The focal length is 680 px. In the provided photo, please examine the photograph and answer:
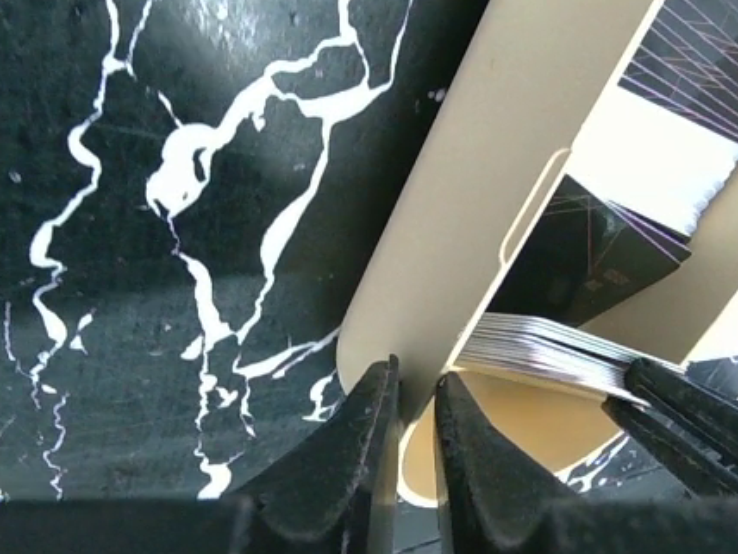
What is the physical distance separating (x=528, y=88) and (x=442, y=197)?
2.9 cm

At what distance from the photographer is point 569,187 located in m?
0.158

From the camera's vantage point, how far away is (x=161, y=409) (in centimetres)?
17.4

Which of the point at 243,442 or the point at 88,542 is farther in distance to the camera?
the point at 243,442

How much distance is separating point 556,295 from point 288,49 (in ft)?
0.325

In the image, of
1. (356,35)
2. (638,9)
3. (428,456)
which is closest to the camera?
(638,9)

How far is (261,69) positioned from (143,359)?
0.242ft

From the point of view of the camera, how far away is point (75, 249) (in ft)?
0.444

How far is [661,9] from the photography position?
14.6cm

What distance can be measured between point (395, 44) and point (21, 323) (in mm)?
94

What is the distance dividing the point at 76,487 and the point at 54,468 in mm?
11

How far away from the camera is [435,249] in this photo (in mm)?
141

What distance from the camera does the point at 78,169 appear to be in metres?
0.126

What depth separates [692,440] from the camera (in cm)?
15.6

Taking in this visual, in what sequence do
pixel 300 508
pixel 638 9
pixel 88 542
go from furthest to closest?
pixel 638 9 > pixel 300 508 > pixel 88 542

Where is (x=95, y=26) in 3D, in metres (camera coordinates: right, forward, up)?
(-0.044, 0.112, 0.040)

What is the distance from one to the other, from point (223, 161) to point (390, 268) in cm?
4.3

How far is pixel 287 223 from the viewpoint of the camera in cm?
15.4

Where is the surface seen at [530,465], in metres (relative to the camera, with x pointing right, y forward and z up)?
(0.021, 0.087, -0.025)

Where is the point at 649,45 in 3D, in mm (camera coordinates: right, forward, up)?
(64, 149, 53)

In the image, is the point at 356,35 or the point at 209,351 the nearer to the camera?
the point at 356,35

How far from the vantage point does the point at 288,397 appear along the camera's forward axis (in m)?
0.195

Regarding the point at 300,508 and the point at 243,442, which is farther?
the point at 243,442
